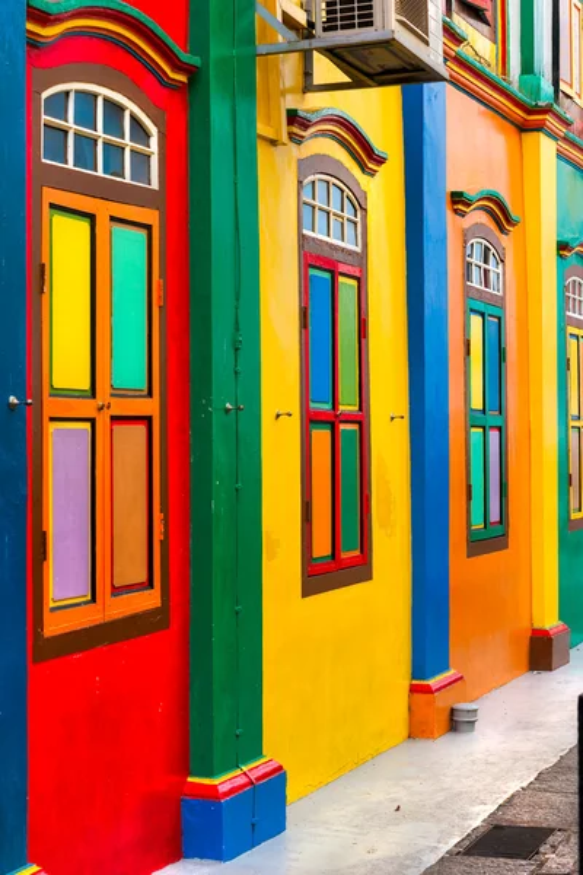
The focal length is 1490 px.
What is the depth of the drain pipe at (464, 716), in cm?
946.9
